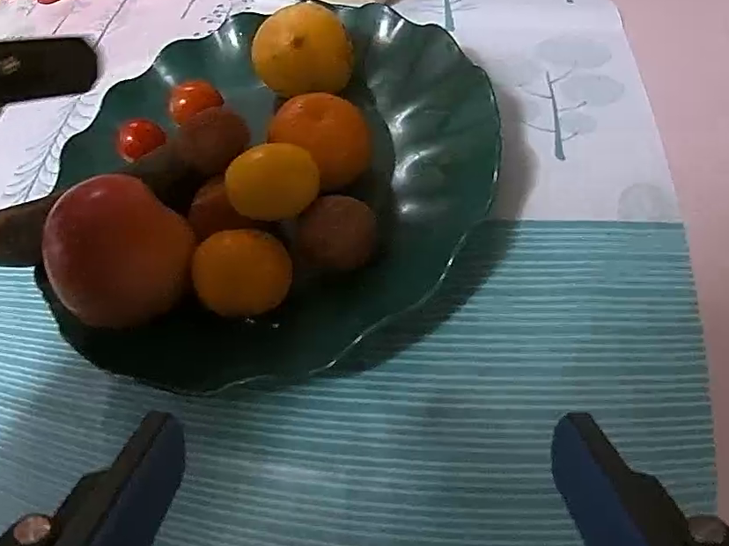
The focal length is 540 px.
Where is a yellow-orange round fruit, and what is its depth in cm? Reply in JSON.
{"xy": [240, 272], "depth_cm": 19.7}
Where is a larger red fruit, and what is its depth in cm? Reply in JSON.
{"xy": [118, 251], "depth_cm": 18.6}
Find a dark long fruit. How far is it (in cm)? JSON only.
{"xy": [5, 236], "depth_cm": 21.2}
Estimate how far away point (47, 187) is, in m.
0.308
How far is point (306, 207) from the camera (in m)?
0.208
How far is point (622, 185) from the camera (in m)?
0.229
